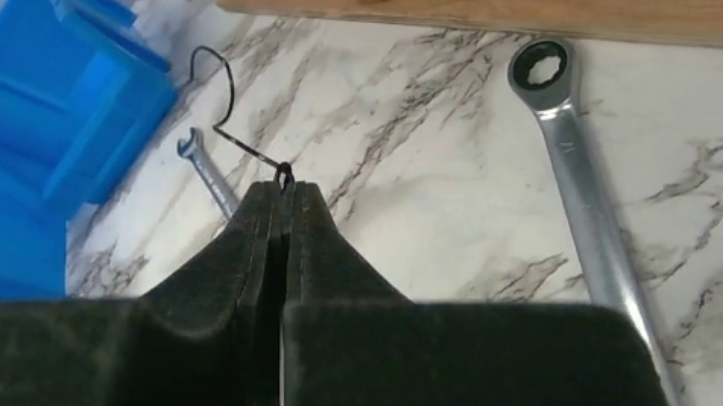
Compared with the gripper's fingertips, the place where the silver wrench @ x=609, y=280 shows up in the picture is lower.
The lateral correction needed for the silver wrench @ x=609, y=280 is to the right.
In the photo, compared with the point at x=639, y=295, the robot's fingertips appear higher.
